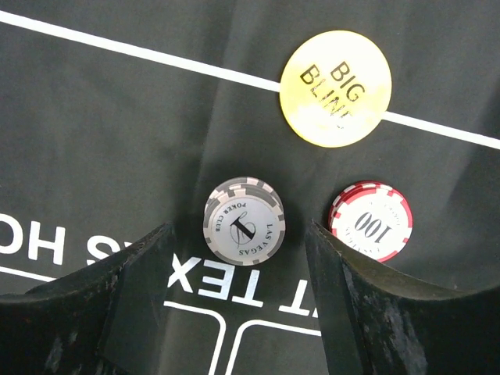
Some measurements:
What's the distance from the claw tips to the red-and-white chip at x=372, y=219?
Answer:
~0.065 m
